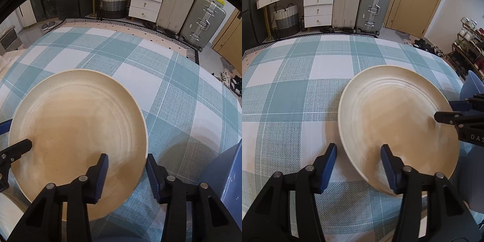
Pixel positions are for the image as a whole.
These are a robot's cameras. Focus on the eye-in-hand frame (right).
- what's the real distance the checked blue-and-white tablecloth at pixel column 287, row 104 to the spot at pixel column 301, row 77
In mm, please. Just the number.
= 64
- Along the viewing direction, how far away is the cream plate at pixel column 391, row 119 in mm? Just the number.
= 175
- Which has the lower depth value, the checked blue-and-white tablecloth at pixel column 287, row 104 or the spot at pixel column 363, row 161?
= spot at pixel column 363, row 161
